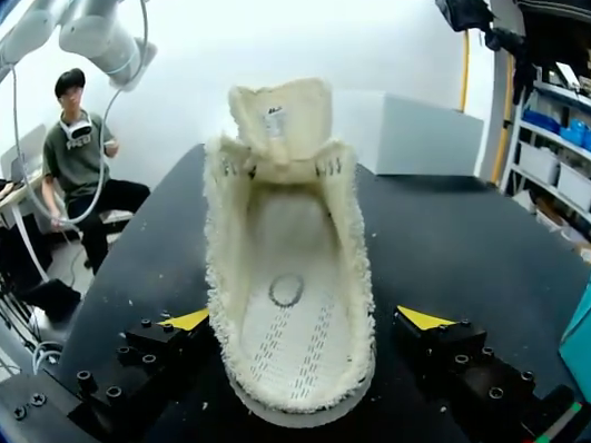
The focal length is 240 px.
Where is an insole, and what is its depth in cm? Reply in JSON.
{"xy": [296, 343], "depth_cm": 11.9}
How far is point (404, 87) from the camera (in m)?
1.427
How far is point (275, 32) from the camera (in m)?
1.075
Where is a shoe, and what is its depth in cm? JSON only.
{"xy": [291, 304], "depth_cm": 14.4}
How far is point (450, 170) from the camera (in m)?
0.427
